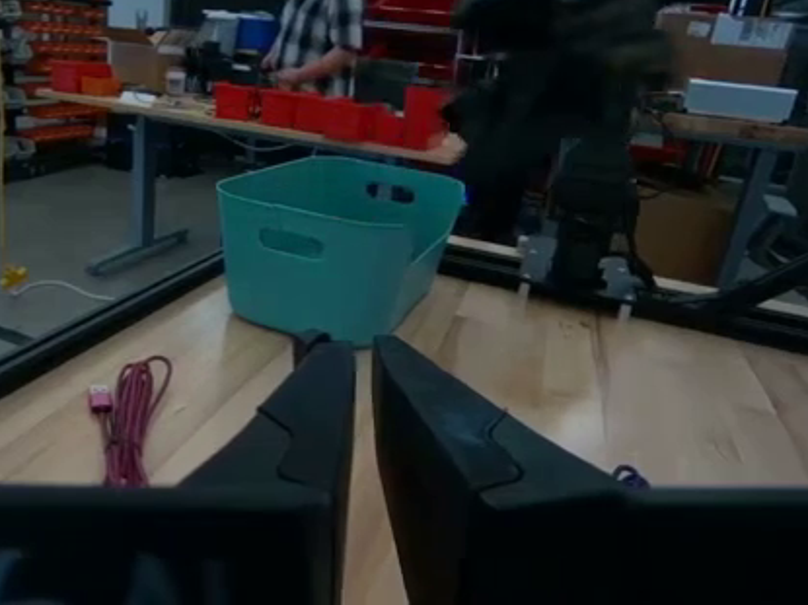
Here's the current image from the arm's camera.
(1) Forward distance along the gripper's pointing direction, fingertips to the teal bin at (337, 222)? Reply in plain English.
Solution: 38.3 centimeters in the pointing direction.
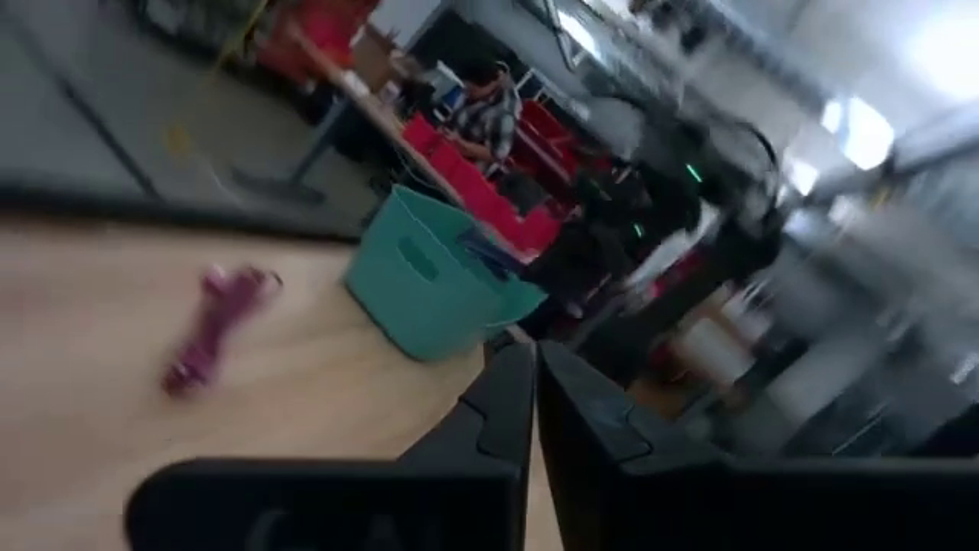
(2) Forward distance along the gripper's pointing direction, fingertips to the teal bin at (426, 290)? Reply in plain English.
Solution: 38.7 centimeters in the pointing direction.
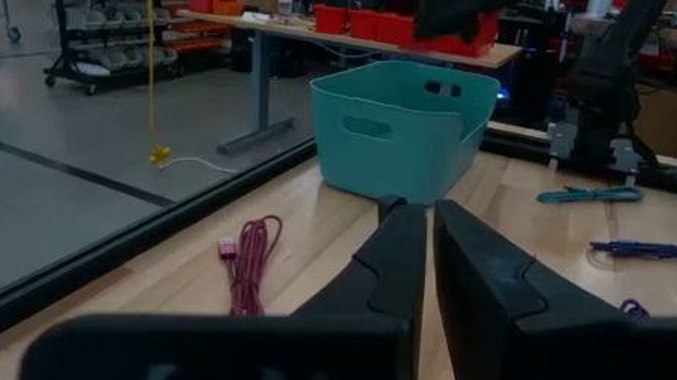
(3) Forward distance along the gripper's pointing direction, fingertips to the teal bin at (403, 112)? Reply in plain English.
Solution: 38.4 centimeters in the pointing direction.
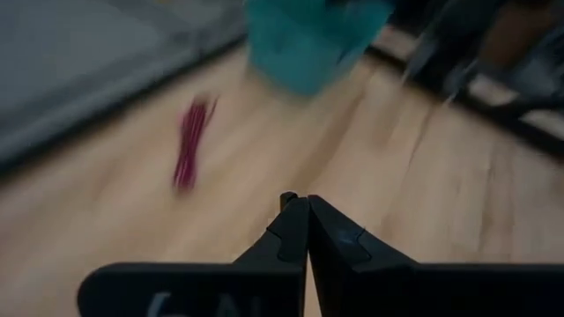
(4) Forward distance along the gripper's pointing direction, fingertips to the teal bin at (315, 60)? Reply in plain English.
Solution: 36.6 centimeters in the pointing direction.
